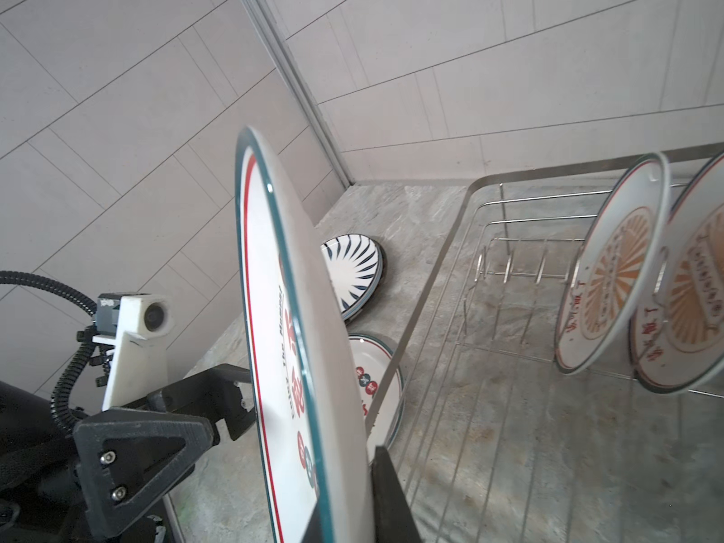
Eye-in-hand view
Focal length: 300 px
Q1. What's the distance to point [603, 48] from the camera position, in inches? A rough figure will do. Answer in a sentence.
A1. The camera is separated from point [603, 48] by 16 in.

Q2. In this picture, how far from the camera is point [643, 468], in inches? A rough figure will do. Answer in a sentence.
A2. In this image, the depth of point [643, 468] is roughly 10 in.

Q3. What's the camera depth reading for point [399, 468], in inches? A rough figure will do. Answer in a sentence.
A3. Point [399, 468] appears at a camera distance of 13 in.

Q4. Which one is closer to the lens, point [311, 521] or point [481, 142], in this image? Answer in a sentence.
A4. Depth-wise, of point [311, 521] and point [481, 142], the nearer is point [311, 521].

